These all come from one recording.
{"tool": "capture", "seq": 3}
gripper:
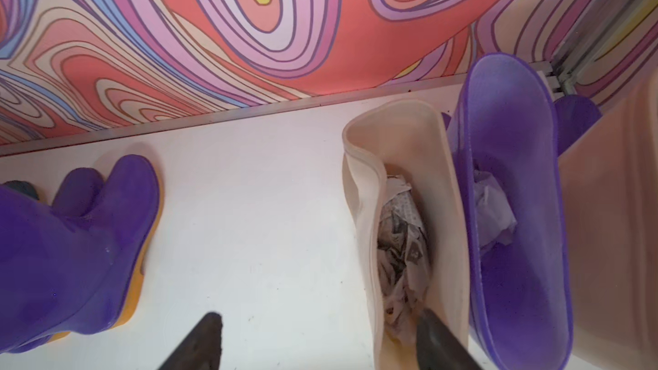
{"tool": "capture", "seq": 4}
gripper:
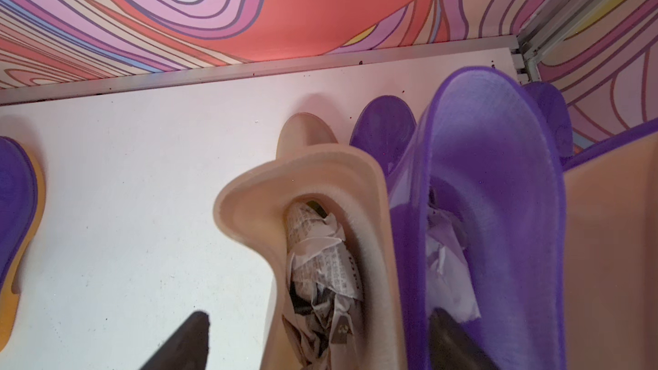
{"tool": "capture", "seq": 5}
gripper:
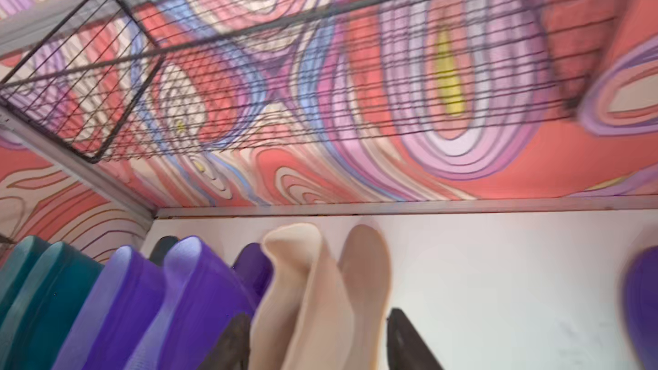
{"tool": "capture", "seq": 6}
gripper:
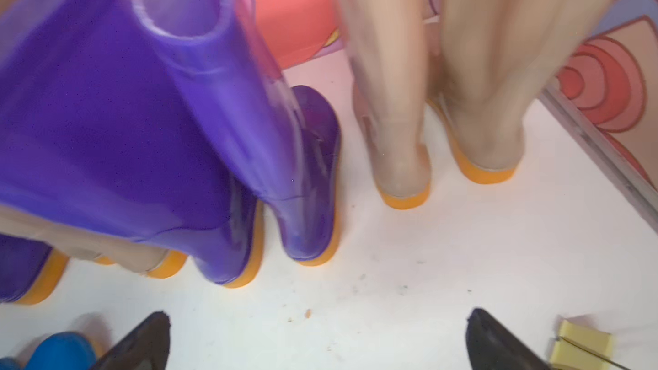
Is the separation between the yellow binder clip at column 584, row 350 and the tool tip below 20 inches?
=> yes
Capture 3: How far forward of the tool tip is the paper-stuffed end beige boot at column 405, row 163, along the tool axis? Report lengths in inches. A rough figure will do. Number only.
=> 6
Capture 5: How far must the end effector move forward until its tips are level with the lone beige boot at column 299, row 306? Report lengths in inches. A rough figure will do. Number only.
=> 4
